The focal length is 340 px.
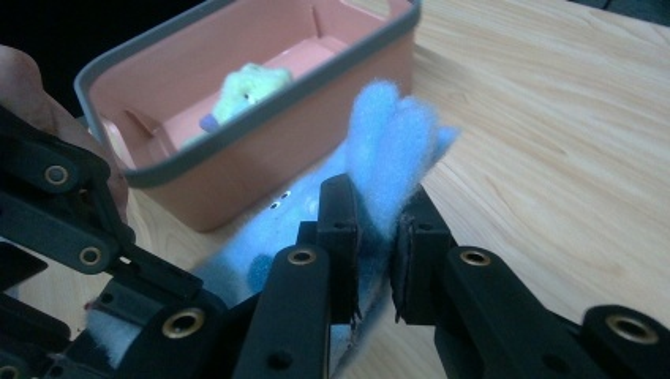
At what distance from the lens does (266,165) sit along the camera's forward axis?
0.27 m

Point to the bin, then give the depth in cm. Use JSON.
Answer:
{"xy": [261, 150], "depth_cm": 25.4}

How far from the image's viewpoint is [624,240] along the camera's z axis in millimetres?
214

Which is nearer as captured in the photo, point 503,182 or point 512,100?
point 503,182

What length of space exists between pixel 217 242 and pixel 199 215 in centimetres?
2.8

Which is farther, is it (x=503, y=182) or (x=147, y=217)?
(x=147, y=217)

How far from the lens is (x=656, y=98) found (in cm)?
27.4

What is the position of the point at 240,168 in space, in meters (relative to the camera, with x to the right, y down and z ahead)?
(-0.069, -0.015, 0.252)

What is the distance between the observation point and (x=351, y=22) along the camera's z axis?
368 mm

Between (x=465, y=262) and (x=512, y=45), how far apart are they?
0.36 metres

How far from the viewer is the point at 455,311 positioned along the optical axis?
66mm

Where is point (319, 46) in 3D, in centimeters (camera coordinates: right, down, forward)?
(-1.7, -17.1, 41.0)

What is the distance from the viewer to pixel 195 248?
0.905ft

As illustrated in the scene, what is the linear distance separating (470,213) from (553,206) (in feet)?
0.18

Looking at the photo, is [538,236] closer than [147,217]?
Yes

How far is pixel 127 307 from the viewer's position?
0.08 metres

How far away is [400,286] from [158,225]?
27.4cm

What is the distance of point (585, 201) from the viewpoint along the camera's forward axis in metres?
0.23
